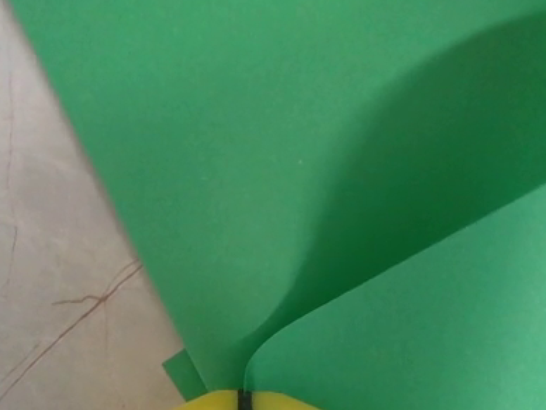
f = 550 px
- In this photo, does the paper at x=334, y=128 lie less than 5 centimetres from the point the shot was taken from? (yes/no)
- no
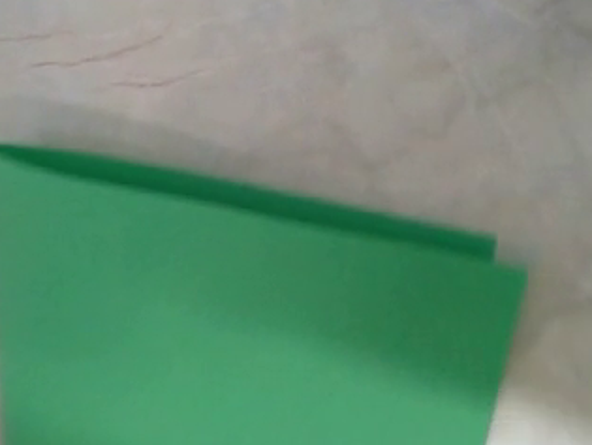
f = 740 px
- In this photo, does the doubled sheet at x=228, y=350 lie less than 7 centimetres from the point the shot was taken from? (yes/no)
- no
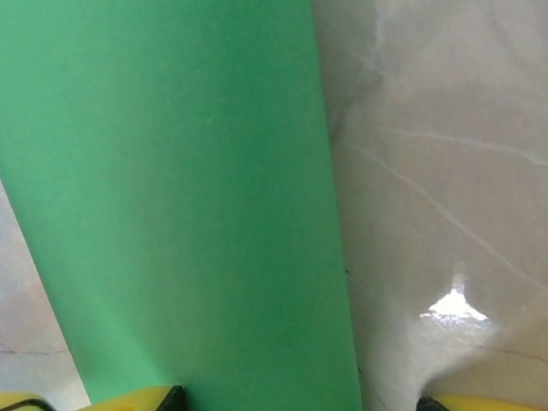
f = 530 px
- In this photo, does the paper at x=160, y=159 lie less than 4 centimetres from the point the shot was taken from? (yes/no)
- no
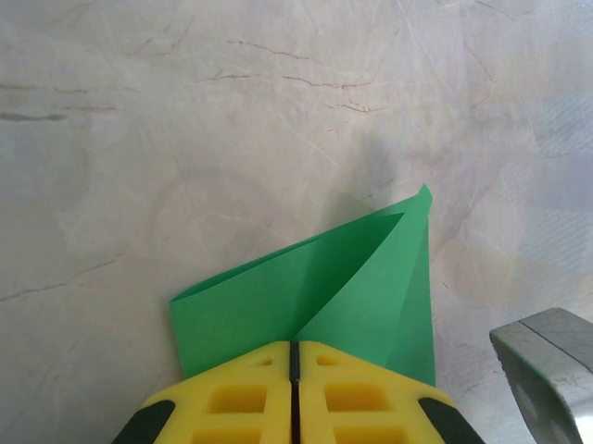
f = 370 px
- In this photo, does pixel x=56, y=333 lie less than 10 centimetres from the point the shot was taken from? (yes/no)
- yes
